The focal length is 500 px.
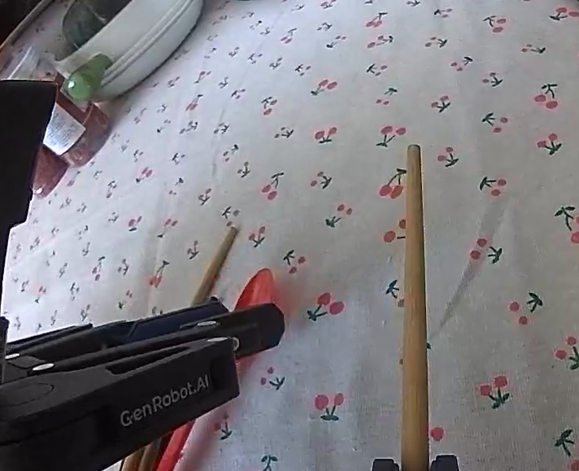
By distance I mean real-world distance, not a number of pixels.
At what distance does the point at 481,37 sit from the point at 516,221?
0.441ft

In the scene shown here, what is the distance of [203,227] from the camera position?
295 millimetres

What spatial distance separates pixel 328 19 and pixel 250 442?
294mm

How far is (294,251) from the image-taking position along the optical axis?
24.3 centimetres

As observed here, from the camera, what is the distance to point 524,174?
19.5 centimetres

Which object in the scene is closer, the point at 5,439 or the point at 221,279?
the point at 5,439

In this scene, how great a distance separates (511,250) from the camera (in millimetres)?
180

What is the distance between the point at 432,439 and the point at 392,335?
0.045m

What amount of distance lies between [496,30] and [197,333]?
231mm

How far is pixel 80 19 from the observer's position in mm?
428

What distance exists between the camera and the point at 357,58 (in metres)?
0.306

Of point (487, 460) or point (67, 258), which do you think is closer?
point (487, 460)

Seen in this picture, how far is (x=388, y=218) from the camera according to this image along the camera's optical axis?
8.77 inches

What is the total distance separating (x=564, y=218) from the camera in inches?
6.85

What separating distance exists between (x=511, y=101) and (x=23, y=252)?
1.419 ft

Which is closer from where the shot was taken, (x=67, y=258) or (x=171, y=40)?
(x=67, y=258)

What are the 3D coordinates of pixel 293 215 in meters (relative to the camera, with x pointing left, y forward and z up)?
(-0.002, 0.257, 0.010)

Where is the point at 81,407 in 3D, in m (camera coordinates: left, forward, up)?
(0.049, 0.104, -0.035)

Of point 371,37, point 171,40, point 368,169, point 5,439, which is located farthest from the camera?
point 171,40

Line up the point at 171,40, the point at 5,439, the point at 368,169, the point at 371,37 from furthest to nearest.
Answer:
the point at 171,40
the point at 371,37
the point at 368,169
the point at 5,439

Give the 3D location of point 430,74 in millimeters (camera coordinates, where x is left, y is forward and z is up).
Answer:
(-73, 263, 92)

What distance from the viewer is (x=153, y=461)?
0.221 meters

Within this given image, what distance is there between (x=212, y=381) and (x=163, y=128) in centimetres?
29.8
